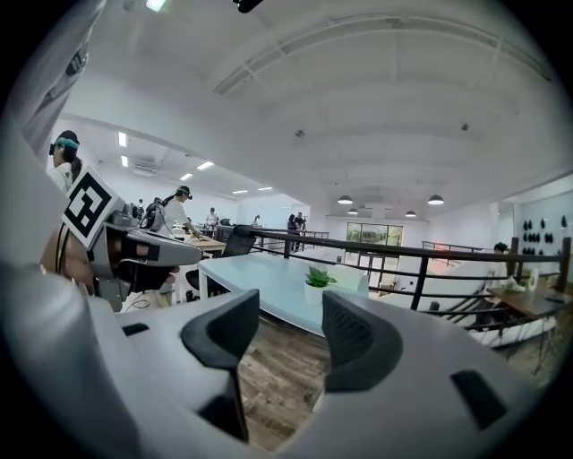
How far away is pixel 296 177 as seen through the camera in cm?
454.9

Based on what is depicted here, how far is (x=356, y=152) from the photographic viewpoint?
3.720 m

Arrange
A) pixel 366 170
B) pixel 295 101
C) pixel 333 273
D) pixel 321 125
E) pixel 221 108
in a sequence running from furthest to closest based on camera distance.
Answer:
1. pixel 366 170
2. pixel 321 125
3. pixel 295 101
4. pixel 221 108
5. pixel 333 273

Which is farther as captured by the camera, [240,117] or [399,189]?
[399,189]

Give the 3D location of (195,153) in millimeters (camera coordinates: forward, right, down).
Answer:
(1819, -1592, -1206)

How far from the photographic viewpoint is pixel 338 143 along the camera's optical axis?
349.1 cm

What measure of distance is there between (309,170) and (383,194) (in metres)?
3.928

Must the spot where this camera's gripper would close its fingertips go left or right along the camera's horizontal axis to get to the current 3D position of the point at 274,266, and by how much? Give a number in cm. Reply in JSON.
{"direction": "left", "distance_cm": 13.3}

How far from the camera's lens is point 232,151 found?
2341mm

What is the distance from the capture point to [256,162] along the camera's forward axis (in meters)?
2.960

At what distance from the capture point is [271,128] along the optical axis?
301.1cm

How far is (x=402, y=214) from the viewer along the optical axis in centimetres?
576.9

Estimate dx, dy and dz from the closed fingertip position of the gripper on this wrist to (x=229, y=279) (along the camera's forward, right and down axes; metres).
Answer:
(0.627, -0.358, 0.267)

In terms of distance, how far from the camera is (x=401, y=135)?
2.454 meters

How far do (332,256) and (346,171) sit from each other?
5243 millimetres

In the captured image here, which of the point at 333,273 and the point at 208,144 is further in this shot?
the point at 208,144

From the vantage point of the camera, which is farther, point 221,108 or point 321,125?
point 321,125

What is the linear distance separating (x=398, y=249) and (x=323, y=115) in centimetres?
312.7

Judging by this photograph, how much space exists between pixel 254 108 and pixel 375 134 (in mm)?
3019

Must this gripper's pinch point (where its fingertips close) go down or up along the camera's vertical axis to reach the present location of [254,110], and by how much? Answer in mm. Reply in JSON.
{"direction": "up", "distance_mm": 2639}

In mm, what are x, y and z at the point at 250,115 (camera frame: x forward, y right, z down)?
(2389, -884, -2418)

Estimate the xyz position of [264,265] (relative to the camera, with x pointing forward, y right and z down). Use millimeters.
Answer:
(1114, -223, 344)

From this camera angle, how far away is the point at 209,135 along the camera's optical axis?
1859mm

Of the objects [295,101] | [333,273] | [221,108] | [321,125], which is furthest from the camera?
[321,125]

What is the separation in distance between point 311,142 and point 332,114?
1.264 meters

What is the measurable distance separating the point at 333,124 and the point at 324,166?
2237 mm

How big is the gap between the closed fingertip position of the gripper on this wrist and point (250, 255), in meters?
1.425
